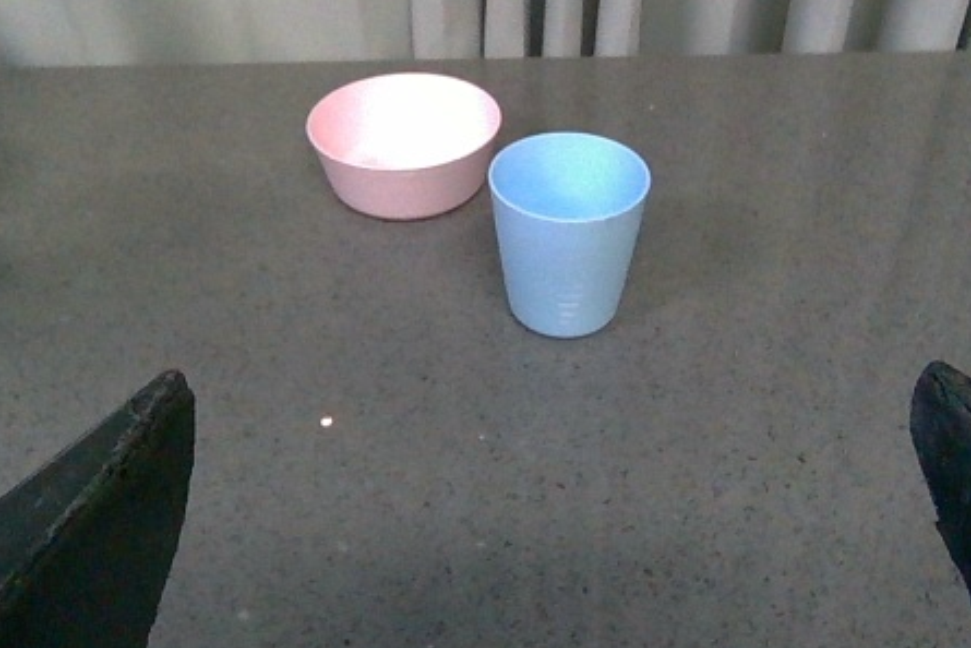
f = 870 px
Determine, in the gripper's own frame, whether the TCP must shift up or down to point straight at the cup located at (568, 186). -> down
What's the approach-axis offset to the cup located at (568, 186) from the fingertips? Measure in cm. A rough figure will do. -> 32
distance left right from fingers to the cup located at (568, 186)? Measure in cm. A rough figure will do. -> right by 4
